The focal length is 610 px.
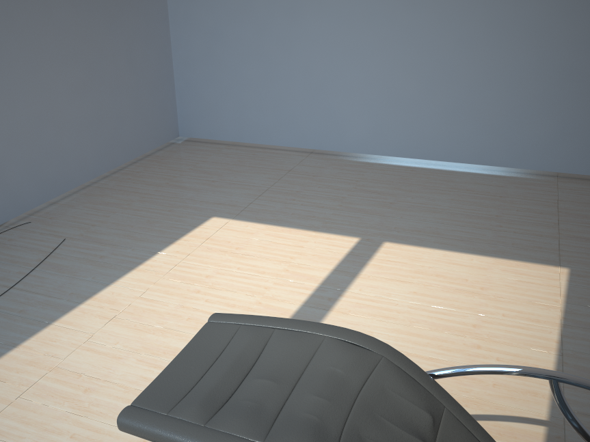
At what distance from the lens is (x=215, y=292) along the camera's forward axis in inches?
146

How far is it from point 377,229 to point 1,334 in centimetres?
265

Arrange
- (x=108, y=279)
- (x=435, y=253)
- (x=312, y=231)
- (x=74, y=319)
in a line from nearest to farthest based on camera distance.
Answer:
(x=74, y=319), (x=108, y=279), (x=435, y=253), (x=312, y=231)

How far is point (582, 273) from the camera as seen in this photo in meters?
3.92

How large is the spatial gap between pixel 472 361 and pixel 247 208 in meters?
2.46

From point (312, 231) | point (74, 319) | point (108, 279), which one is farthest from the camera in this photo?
point (312, 231)

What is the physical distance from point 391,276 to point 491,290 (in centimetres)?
61

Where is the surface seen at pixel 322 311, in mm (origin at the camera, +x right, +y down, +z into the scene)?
(158, 527, 3510)

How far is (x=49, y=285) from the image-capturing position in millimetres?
3812

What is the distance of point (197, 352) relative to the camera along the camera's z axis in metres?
2.00

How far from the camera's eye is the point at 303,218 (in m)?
4.78

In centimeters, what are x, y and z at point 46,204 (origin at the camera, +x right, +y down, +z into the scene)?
(-210, -14, 507)

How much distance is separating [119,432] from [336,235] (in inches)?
91.2

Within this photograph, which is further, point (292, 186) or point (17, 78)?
point (292, 186)

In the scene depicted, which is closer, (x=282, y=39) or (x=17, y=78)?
(x=17, y=78)

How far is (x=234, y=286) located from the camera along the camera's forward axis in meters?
3.79

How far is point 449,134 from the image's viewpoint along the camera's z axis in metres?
5.84

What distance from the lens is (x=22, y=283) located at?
12.6ft

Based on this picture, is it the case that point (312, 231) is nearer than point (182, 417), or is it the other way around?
point (182, 417)

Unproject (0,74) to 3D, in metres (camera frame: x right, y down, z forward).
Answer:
(-2.18, -1.08, 4.45)

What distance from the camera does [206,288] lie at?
3.77 meters

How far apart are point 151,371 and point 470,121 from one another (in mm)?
3979

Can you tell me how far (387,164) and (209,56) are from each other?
7.22 ft
